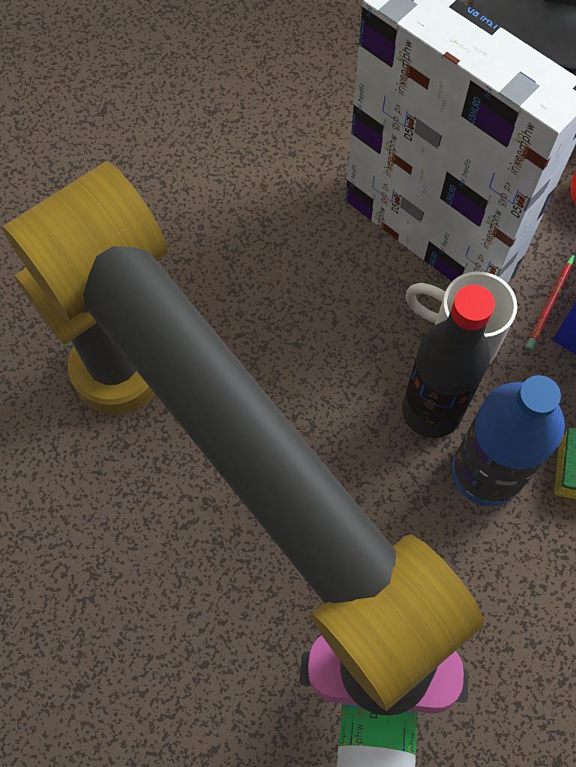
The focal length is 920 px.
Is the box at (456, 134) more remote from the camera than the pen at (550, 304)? no
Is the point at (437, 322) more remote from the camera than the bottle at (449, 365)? yes
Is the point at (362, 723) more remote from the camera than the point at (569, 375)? no
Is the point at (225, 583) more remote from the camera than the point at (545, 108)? yes
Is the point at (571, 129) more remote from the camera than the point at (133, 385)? no
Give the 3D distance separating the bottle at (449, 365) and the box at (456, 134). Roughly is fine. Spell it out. twenty centimetres
